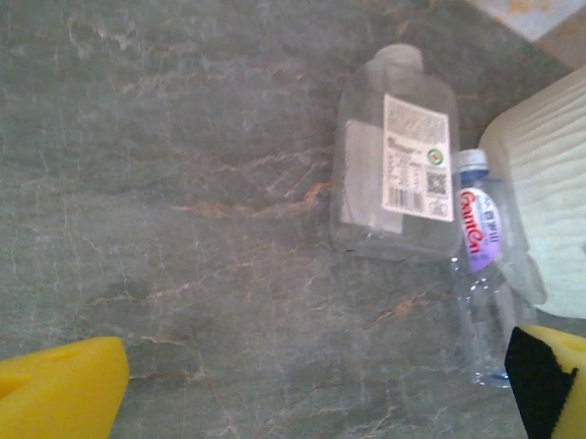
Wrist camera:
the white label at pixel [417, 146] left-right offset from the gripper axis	Right: 7.2 centimetres
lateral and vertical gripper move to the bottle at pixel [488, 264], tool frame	Right: 12.9 centimetres, down: 9.3 centimetres
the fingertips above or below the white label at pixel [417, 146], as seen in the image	Below
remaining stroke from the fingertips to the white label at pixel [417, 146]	19.8 centimetres
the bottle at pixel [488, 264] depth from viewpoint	28.6 centimetres
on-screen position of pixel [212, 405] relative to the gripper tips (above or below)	Below
